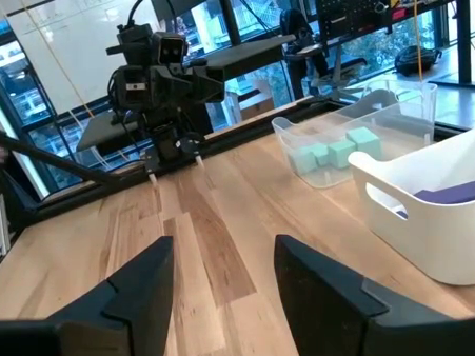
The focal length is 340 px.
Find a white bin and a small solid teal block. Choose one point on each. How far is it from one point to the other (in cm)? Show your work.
White bin: pixel (461, 240), depth ≈ 24.0 cm
Small solid teal block: pixel (342, 147), depth ≈ 44.0 cm
Offset in the image plane ≈ 9.1 cm
Depth offset = 44.0 - 24.0 = 20.0 cm
Total distance = sqrt(offset in the image plane^2 + depth offset^2) = sqrt(9.1^2 + 20.0^2) = 22.0 cm
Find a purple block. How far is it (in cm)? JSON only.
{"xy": [469, 191], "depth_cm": 31.0}
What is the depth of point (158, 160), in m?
0.764
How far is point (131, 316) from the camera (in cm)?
6.0
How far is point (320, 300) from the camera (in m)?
0.074
